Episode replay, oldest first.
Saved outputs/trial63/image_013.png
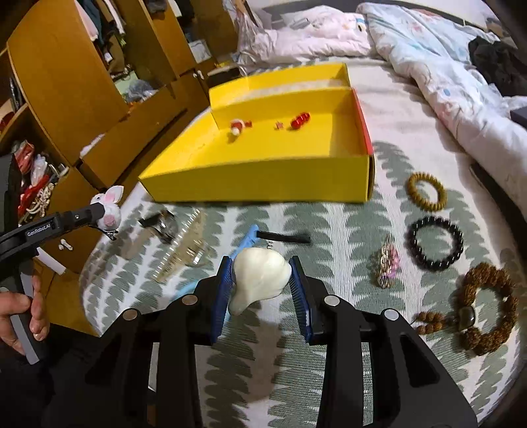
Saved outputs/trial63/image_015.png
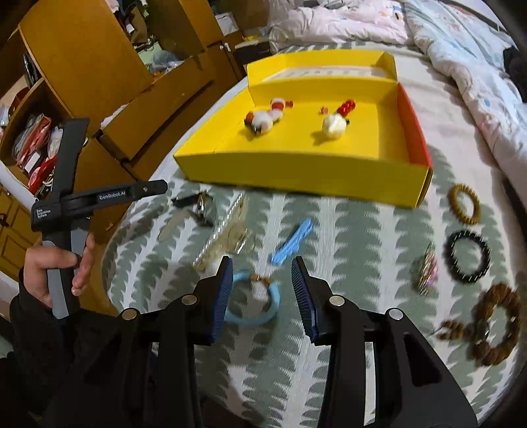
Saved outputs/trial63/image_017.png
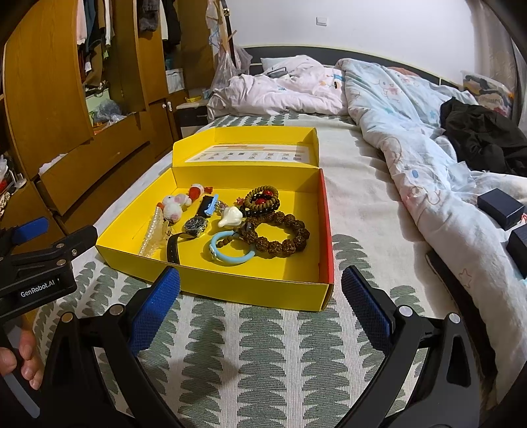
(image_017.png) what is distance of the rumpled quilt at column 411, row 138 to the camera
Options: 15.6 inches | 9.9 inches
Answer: 15.6 inches
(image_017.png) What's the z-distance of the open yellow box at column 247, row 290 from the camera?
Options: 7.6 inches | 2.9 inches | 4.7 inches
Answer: 7.6 inches
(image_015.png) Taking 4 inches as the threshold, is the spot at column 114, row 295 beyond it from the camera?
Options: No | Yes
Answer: Yes
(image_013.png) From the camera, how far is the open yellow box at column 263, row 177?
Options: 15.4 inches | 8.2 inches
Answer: 8.2 inches
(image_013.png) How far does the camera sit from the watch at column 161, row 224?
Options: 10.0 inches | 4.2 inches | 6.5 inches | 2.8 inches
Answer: 10.0 inches
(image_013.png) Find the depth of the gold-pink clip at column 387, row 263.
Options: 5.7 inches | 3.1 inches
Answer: 5.7 inches
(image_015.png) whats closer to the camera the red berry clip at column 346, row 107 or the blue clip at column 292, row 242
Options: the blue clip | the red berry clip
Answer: the blue clip
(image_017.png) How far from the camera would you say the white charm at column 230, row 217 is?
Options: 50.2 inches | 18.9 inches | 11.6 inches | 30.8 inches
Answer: 11.6 inches
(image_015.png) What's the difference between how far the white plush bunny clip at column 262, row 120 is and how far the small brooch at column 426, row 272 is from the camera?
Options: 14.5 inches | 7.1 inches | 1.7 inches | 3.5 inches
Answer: 7.1 inches
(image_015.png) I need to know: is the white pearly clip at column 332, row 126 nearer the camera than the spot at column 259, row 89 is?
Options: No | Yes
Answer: Yes
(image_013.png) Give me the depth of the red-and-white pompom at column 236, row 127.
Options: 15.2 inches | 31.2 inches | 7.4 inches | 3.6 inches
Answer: 15.2 inches
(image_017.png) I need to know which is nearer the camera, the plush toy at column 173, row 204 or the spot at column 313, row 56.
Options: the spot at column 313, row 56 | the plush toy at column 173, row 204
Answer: the plush toy at column 173, row 204
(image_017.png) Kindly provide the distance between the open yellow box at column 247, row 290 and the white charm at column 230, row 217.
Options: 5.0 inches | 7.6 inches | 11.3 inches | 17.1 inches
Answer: 5.0 inches
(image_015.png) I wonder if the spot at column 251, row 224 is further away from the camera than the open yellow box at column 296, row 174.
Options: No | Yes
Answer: Yes
